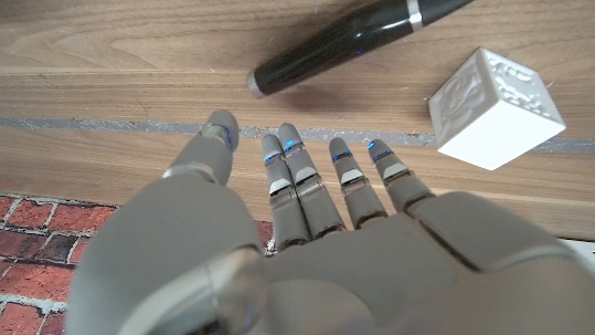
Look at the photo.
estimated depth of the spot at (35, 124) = 35 centimeters.
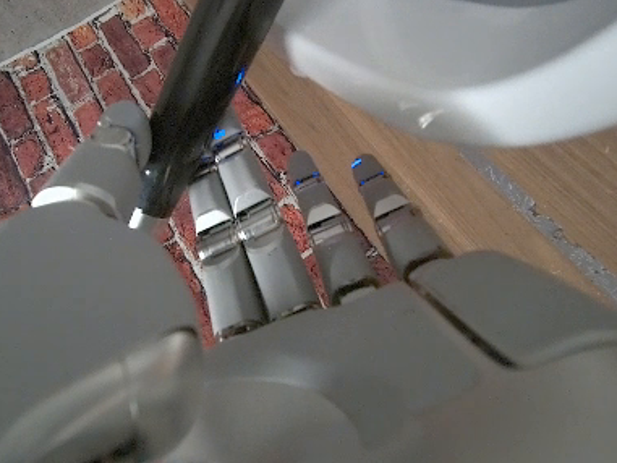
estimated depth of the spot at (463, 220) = 42 centimeters.
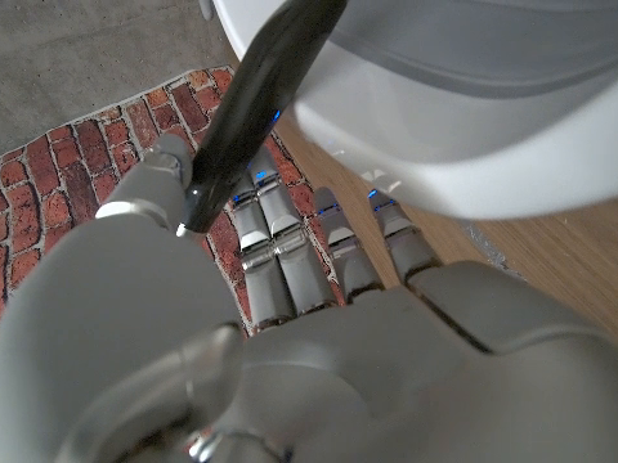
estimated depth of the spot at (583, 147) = 5 centimeters.
